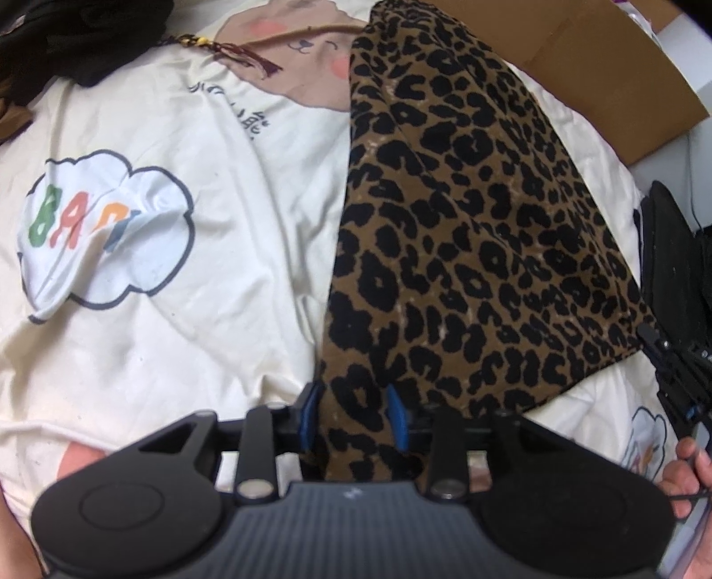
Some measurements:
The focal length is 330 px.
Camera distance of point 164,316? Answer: 147 millimeters from the camera.
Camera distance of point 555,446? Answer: 67 millimeters from the camera.
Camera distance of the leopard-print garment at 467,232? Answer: 200 millimeters from the camera.
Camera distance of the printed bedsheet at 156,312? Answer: 146 millimeters from the camera.
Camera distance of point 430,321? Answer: 177 millimeters from the camera.
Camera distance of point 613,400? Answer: 222 millimeters from the camera.
